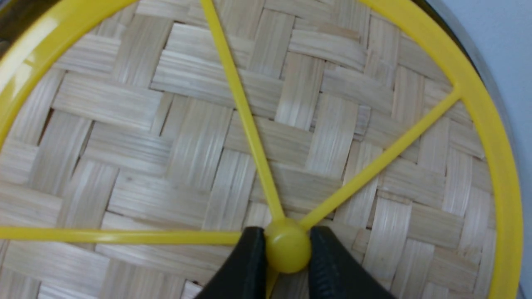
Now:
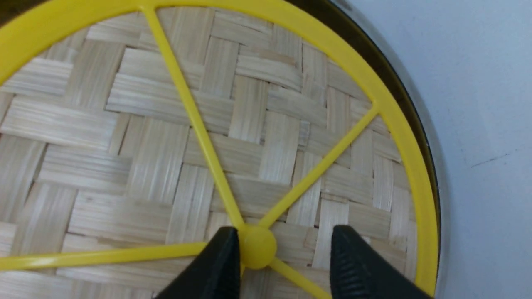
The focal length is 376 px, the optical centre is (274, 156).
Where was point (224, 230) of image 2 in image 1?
on the gripper
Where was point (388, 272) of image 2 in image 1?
on the gripper
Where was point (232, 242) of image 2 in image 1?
on the gripper
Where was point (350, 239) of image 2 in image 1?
on the gripper
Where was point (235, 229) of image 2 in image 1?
on the gripper
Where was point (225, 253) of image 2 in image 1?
on the gripper
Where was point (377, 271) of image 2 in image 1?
on the gripper
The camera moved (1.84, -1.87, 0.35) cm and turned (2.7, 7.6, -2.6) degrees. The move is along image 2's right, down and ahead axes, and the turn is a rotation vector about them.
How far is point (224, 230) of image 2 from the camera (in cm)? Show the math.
Match in image 1: it moves with the camera, so can't triangulate
Estimated depth ≈ 11.0 cm
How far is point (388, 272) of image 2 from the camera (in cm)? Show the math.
Match in image 1: it moves with the camera, so can't triangulate
Estimated depth ≈ 8.7 cm
